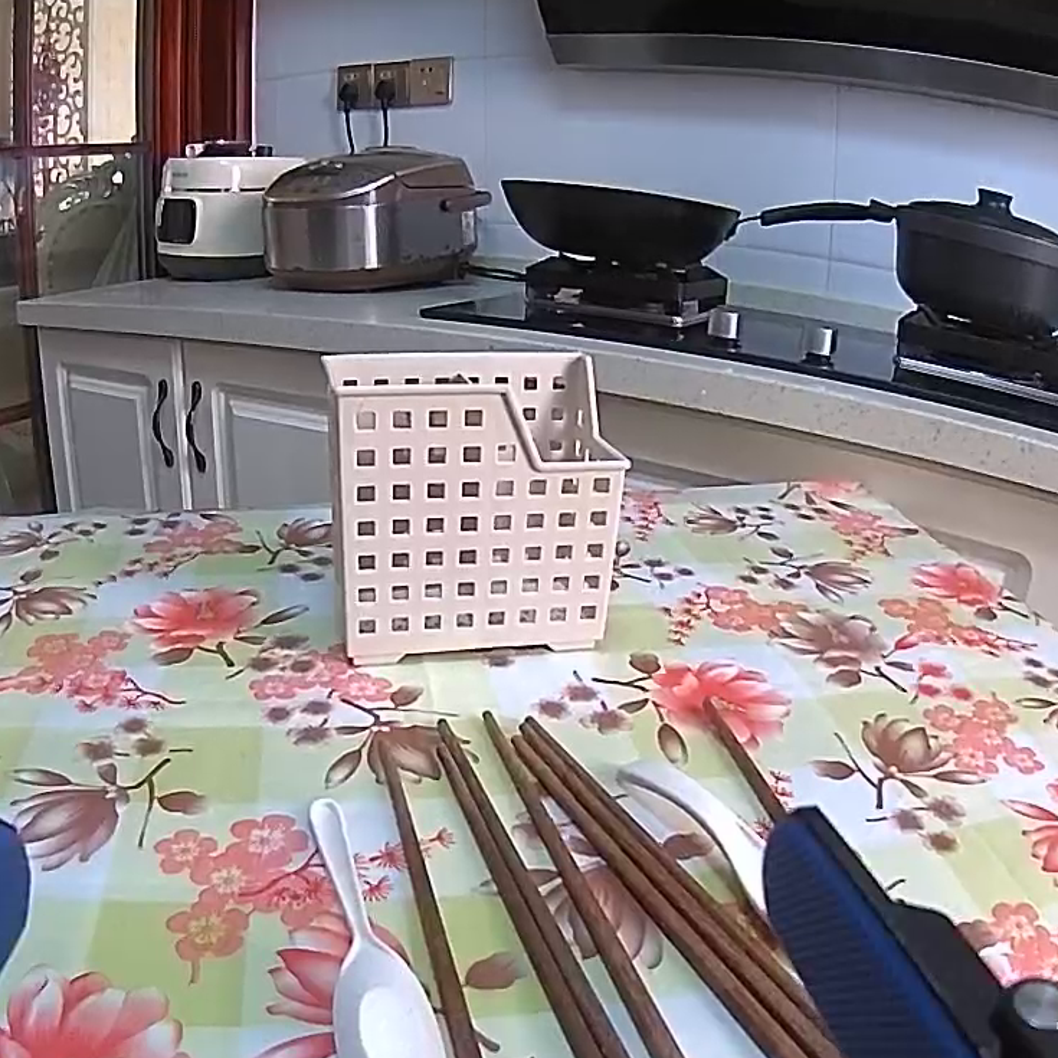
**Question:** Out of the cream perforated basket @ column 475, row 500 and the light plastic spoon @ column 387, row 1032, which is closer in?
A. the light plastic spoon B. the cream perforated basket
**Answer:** A

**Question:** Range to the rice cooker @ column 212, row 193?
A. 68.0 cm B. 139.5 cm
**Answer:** B

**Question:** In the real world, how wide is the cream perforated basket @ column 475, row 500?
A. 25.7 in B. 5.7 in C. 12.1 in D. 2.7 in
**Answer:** B

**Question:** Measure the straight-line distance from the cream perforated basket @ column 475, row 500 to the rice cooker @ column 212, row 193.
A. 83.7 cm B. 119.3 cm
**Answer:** B

